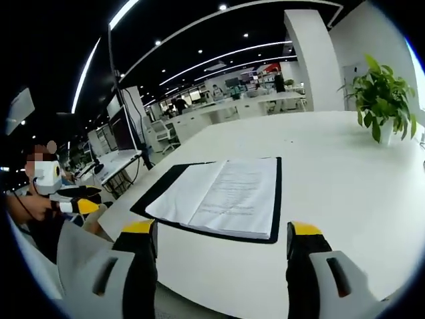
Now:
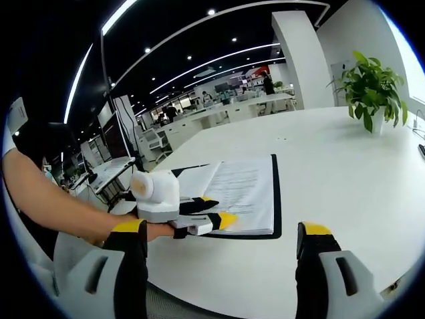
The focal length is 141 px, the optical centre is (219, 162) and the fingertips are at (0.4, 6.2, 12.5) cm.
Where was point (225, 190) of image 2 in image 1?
[228, 190]
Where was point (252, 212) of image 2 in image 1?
[252, 214]
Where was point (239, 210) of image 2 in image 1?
[239, 211]
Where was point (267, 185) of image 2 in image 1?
[269, 189]
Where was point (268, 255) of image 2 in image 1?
[263, 257]
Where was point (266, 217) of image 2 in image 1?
[265, 220]
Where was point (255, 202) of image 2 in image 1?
[256, 205]
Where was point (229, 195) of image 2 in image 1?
[231, 195]
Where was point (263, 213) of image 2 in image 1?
[262, 216]
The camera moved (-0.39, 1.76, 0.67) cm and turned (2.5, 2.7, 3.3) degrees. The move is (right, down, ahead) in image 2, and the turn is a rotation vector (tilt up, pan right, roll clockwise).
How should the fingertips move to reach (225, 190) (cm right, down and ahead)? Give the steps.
In image 1: (228, 190)
Lens distortion: small
Without the rotation = (228, 190) rotated by (-2.5, -2.7, -3.3) degrees = (223, 196)
Parallax in y = 196 - 190 = 6 px, too small to triangulate
Depth by eye: about 36.5 cm
Right of the camera: about 1.6 cm
Down from the camera: about 7.4 cm
From the fingertips = (right, down, depth) - fingertips = (1.6, 7.4, 36.5) - (0.4, 6.2, 12.5) = (1.2, 1.2, 24.0) cm
Between the fingers? no
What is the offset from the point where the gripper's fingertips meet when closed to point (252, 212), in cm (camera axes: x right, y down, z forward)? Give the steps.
In image 1: (252, 214)
Lens distortion: small
Without the rotation = (252, 214) rotated by (-2.5, -2.7, -3.3) degrees = (249, 219)
Parallax in y = 219 - 212 = 7 px, too small to triangulate
Depth by eye: about 26.6 cm
Right of the camera: about 6.7 cm
Down from the camera: about 10.0 cm
From the fingertips = (right, down, depth) - fingertips = (6.7, 10.0, 26.6) - (0.4, 6.2, 12.5) = (6.3, 3.8, 14.1) cm
Between the fingers? no
